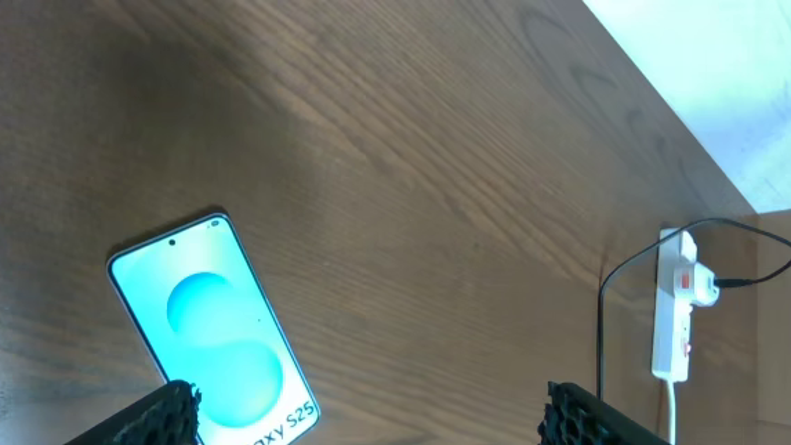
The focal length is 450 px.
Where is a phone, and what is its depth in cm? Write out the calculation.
Position in the image: (187, 283)
Endpoints: (163, 374), (276, 320)
Span in the image = sqrt((276 - 163)^2 + (374 - 320)^2) = 125 px
Actual span: about 6.9 cm
Depth = focal length * actual span / span in the image = 450 * 6.9 / 125 = 24.8 cm
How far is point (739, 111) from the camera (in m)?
0.685
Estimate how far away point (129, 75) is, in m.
0.244
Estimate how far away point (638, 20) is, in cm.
57.3
